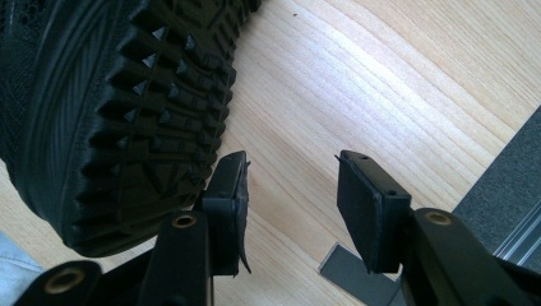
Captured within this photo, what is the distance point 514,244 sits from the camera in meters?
0.819

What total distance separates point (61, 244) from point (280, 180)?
0.134 meters

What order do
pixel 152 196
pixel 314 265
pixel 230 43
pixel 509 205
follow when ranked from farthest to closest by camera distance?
pixel 509 205, pixel 314 265, pixel 230 43, pixel 152 196

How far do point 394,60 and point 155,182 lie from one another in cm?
15.5

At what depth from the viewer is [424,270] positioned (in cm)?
6.2

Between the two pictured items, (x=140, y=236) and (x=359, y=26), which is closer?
(x=140, y=236)

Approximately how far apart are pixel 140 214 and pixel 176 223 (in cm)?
5.0

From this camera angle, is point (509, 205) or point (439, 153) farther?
point (509, 205)

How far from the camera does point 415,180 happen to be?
0.169m

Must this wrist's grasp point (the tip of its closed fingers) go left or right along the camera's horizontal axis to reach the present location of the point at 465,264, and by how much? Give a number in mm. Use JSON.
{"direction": "right", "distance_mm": 29}

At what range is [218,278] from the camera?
0.164m

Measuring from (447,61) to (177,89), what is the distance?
0.164 m

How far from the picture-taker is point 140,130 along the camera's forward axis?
9.5 cm

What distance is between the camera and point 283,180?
0.550 ft

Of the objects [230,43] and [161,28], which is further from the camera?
[230,43]

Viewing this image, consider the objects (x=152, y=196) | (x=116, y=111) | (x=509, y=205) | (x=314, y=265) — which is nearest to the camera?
(x=116, y=111)

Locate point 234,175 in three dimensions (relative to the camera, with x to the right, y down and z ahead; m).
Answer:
(-0.011, 0.007, 0.087)

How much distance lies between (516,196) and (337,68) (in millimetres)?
974

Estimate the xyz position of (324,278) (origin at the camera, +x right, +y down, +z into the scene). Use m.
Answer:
(0.033, 0.075, 0.165)

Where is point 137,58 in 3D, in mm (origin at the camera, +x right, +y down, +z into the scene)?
(-42, -30, 87)

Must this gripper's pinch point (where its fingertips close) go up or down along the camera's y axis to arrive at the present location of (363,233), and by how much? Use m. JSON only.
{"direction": "down", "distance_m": 0.018}

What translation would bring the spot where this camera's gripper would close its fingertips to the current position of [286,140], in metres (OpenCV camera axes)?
(0.001, -0.014, 0.056)

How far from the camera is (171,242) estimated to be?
0.201 ft

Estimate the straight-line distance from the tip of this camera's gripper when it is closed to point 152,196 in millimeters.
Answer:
59

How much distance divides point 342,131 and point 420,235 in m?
0.111

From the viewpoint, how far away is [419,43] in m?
0.173

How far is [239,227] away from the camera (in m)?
0.077
